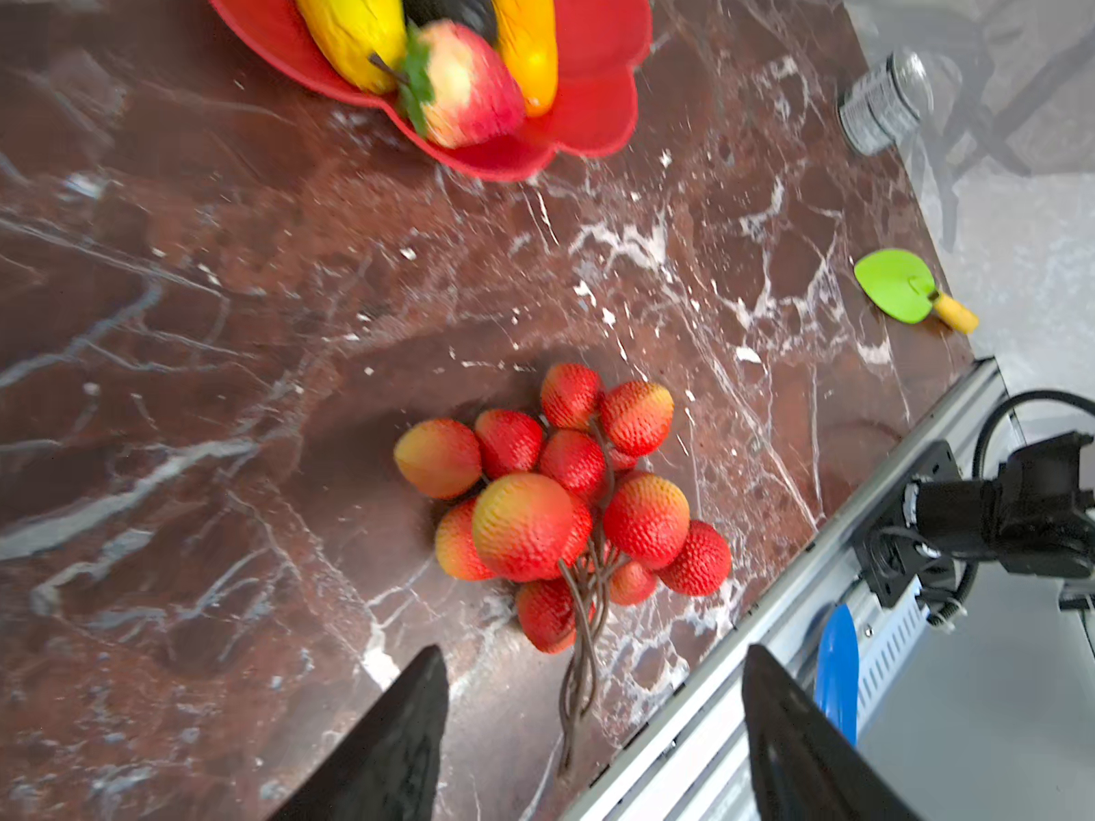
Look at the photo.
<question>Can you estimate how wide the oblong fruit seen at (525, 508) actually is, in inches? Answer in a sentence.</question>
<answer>The width of the oblong fruit seen at (525, 508) is 1.4 inches.</answer>
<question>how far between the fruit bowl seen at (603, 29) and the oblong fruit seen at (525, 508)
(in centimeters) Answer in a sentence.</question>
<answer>The fruit bowl seen at (603, 29) and the oblong fruit seen at (525, 508) sit about 30.6 centimeters from each other.</answer>
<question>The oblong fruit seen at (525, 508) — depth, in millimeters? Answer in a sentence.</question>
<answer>Looking through the camera, the oblong fruit seen at (525, 508) is about 165 millimeters away.</answer>
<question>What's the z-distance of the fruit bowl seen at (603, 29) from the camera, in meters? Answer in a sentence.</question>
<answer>The fruit bowl seen at (603, 29) appears at a camera distance of 0.306 meters.</answer>
